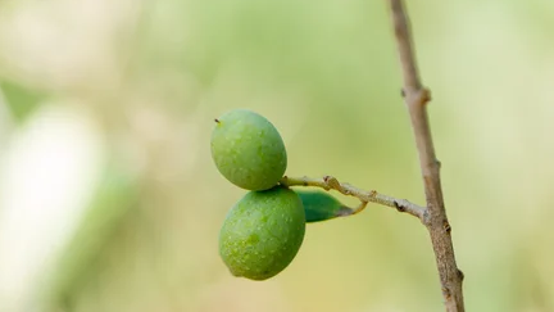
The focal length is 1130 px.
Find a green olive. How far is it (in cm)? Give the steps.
Pixel: (263, 233)
Opposite edges: (232, 274), (293, 191)
Apparent size = √((293 - 232)² + (274 - 191)²) = 103 px
True size ≈ 2.2 cm
Distance from the camera = focal length · true size / apparent size = 1130 · 2.2 / 103 = 24.1 cm
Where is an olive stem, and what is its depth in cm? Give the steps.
Pixel: (357, 194)
Opposite edges: (285, 176), (425, 212)
Apparent size = √((425 - 285)² + (212 - 176)²) = 145 px
True size ≈ 2.9 cm
Distance from the camera = focal length · true size / apparent size = 1130 · 2.9 / 145 = 22.6 cm
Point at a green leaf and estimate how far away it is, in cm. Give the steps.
Pixel: (322, 206)
Opposite edges: (295, 191), (352, 213)
Apparent size = √((352 - 295)² + (213 - 191)²) = 61 px
True size ≈ 1.4 cm
Distance from the camera = focal length · true size / apparent size = 1130 · 1.4 / 61 = 25.9 cm
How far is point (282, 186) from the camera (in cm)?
24.9
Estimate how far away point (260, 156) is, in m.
0.239
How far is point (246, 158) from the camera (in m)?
0.239
